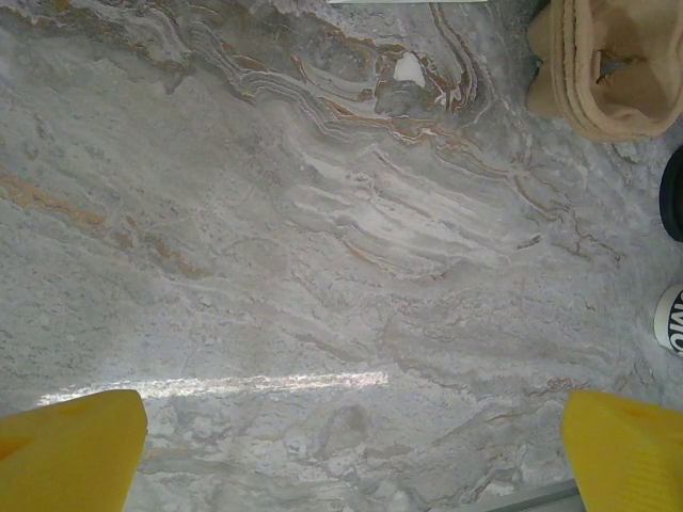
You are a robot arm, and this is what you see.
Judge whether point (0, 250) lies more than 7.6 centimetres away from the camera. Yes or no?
Yes

